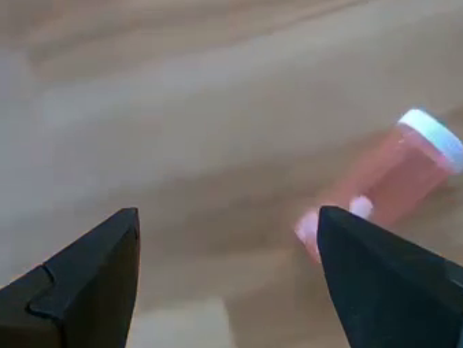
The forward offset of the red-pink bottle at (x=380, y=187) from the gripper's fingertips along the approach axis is 0.062 m.
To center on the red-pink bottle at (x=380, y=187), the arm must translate right.
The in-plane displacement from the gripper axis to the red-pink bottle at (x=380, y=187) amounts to 0.063 m to the right and 0.020 m down.
